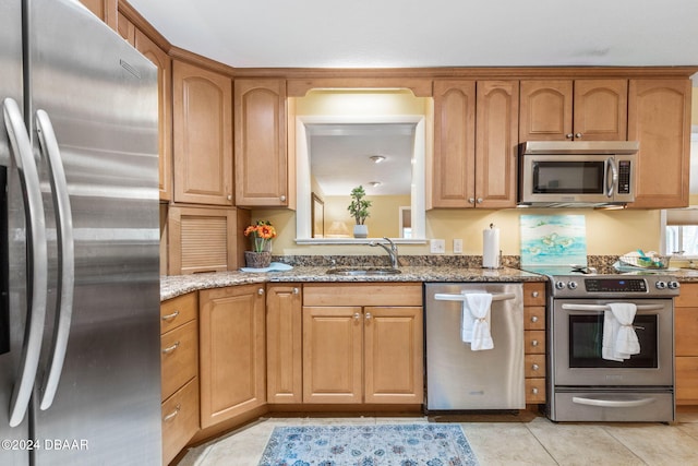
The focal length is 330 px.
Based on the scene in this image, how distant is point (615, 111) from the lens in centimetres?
231

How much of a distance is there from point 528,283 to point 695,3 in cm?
166

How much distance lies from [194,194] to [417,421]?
2.02m

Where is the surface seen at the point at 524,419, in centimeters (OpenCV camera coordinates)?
(110, 117, 207)

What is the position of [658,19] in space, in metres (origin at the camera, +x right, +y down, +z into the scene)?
(1.69, -1.17, 1.80)

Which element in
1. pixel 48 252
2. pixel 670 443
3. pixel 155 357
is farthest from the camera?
pixel 670 443

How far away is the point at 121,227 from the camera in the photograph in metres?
0.89

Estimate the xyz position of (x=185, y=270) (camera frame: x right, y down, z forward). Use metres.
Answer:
(-1.08, 0.24, 2.18)

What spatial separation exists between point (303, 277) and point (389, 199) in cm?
108

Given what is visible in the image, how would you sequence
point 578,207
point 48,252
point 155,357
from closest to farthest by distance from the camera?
point 48,252 < point 155,357 < point 578,207

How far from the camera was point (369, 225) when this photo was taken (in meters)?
2.76

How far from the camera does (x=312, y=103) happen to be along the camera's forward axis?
8.76 feet

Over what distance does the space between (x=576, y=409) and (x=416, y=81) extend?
2.35 m

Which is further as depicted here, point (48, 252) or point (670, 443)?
point (670, 443)

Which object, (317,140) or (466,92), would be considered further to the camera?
(317,140)

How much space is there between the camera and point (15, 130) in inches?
24.1

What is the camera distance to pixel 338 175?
2.82 meters

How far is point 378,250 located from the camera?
2.68 m

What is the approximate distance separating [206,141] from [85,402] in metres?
1.75

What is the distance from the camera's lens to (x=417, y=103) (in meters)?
2.67

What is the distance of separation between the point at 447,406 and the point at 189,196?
82.1 inches

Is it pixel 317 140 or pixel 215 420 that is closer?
pixel 215 420

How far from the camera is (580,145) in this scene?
2.23 m
